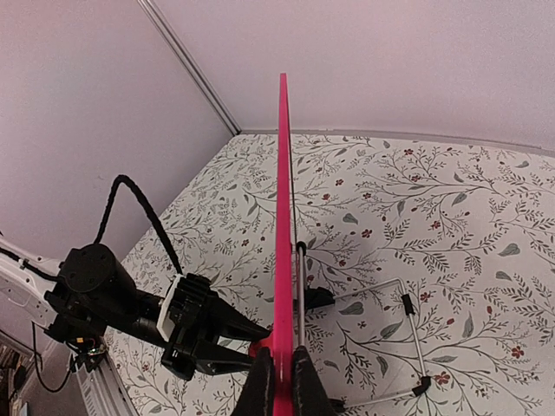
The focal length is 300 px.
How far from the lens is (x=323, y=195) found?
1.791 feet

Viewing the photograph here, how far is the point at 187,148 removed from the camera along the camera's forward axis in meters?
0.912

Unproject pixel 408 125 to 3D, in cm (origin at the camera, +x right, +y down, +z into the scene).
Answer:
(26.0, -16.5, 54.3)

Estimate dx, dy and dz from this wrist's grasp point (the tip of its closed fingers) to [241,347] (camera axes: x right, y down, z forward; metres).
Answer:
(-0.057, 0.158, 0.310)

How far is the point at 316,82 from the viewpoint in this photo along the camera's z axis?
2.013 ft

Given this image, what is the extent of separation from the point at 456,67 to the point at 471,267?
12.30 inches

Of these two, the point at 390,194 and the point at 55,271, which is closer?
the point at 55,271

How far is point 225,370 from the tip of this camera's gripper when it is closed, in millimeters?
223

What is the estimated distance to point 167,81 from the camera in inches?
32.11

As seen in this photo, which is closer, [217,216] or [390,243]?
[390,243]

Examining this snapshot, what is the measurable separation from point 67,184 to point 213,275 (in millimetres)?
518

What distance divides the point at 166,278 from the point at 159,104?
529 mm

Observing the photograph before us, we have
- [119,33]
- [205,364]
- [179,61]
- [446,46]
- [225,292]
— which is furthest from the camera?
[179,61]

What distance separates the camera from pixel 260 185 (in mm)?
668

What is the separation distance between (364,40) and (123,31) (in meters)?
0.682

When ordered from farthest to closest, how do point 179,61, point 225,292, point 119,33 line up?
point 179,61
point 119,33
point 225,292

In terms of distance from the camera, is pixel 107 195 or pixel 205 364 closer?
pixel 205 364

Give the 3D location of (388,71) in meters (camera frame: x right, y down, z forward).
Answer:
(0.200, -0.249, 0.480)

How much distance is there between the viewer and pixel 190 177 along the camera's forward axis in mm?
936

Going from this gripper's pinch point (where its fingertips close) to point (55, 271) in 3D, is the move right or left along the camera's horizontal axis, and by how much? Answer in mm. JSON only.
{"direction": "left", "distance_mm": 281}

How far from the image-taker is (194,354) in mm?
248

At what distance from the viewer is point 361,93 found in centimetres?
56.0

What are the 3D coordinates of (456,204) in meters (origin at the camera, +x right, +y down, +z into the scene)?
(0.264, -0.004, 0.387)

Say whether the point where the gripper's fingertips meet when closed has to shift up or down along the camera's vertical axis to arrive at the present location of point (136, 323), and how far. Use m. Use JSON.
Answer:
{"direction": "down", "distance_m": 0.071}

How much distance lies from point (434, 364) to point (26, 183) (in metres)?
0.935

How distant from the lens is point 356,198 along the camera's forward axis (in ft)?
1.637

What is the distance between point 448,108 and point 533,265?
1.021ft
